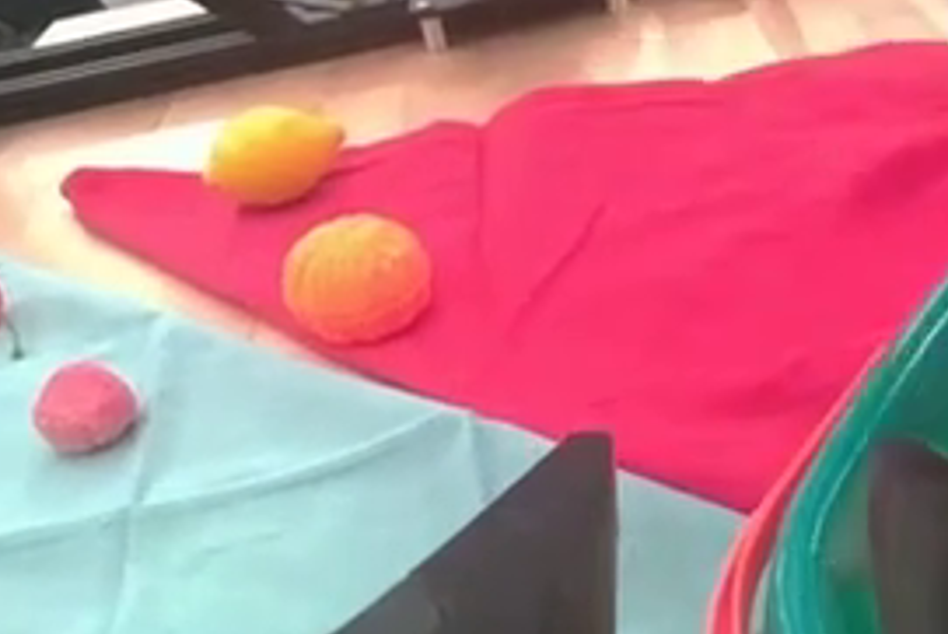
**Question:** How wide is the lemon seen at (274, 148) from the gripper's point of view? (Unit: inches) Answer in JSON.
**Answer:** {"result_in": 1.9}

**Question:** I'm about to grab the orange seen at (358, 267). How wide is it? (Unit: inches) Answer in JSON.
**Answer:** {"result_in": 2.0}

**Question:** From this vantage point, how far off is the lemon seen at (274, 148)? (Unit: inches) Answer in JSON.
**Answer:** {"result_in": 19.5}

